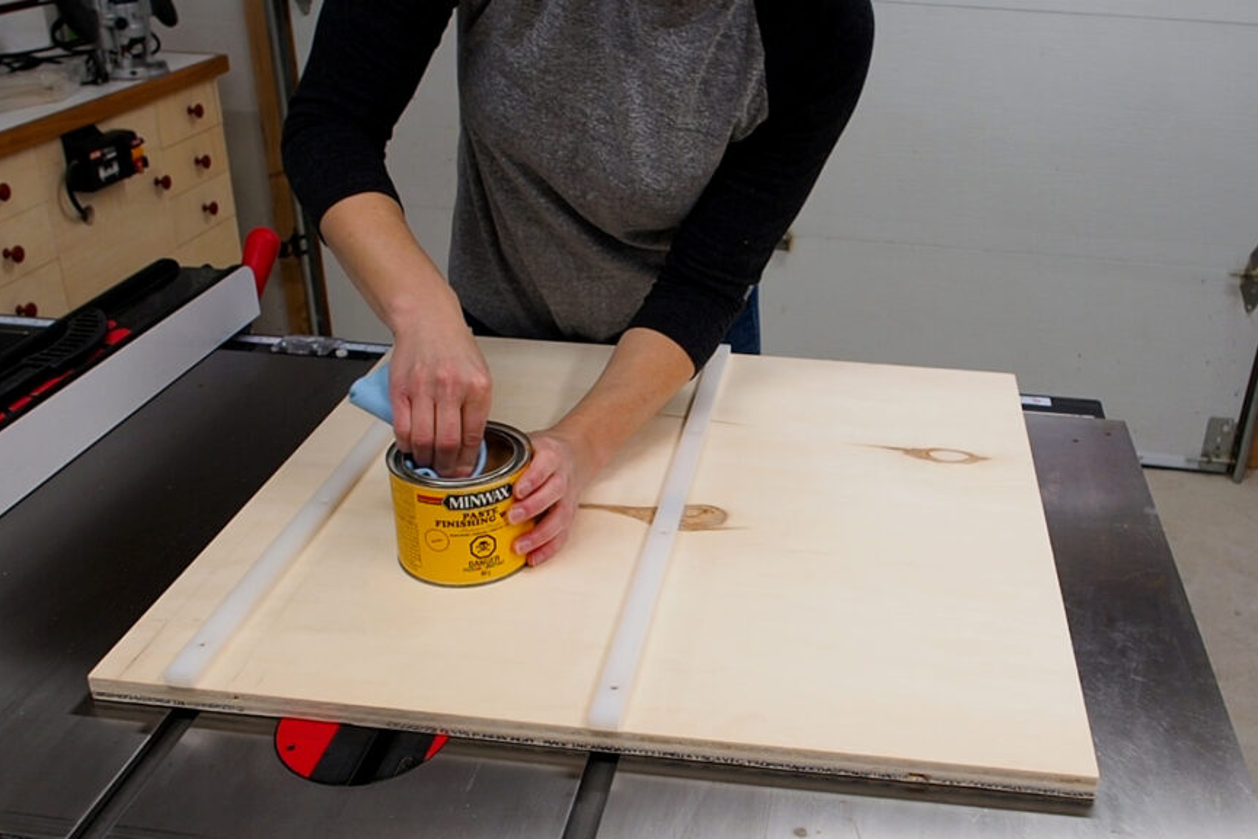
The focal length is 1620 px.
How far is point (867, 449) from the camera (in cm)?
136.5
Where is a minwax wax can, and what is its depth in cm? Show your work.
Pixel: (460, 516)
Edges: (415, 576), (521, 433)
Size in the image = √((521 - 415)² + (576 - 433)²) = 178 px
True size ≈ 12.5 cm
Distance = focal length · true size / size in the image = 1620 · 12.5 / 178 = 113.8 cm
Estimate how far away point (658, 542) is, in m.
1.219
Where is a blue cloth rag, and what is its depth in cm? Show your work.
Pixel: (383, 410)
Edges: (355, 380), (475, 477)
Size in the image = √((475 - 355)² + (477 - 380)²) = 154 px
True size ≈ 11.3 cm
Distance = focal length · true size / size in the image = 1620 · 11.3 / 154 = 118.9 cm
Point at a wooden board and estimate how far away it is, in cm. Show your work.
Pixel: (753, 609)
Edges: (89, 676), (1051, 580)
Size in the image = √((1051 - 89)² + (676 - 580)²) = 967 px
True size ≈ 68.8 cm
Distance = focal length · true size / size in the image = 1620 · 68.8 / 967 = 115.3 cm
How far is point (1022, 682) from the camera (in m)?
1.094
